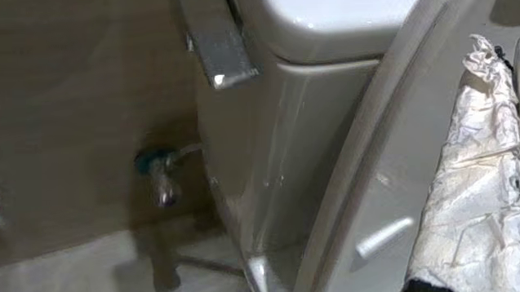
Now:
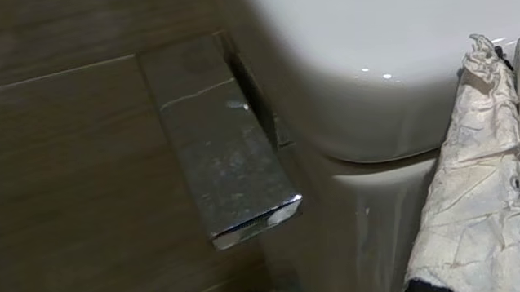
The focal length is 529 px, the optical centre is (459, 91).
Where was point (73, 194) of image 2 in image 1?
[46, 38]
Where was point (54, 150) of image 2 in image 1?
[40, 2]
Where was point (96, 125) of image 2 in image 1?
out of view
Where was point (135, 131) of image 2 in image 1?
[105, 0]
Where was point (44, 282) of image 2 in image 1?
[4, 102]
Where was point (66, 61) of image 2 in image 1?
out of view
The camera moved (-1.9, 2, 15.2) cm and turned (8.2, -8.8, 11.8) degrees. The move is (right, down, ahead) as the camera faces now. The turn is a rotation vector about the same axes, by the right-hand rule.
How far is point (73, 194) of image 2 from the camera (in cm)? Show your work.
In image 1: (46, 38)
Lens distortion: too large to triangulate
Depth ≈ 38.2 cm
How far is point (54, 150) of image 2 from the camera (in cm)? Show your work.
In image 1: (40, 2)
Lens distortion: small
Corrected for the turn = (40, 2) rotated by (-8.2, 8.8, -11.8) degrees = (158, 154)
Shift in x = 158 - 54 = 104 px
Pixels from centre = 158 - 459 = -301 px
Depth = (focal length * move right - pixels from centre * move ahead) / shift = (529 * (-1.9) - (-301) * 15.2) / 104 = (-1005.1 - (-4575.2)) / 104 = 3570.1 / 104 = 34.3 cm
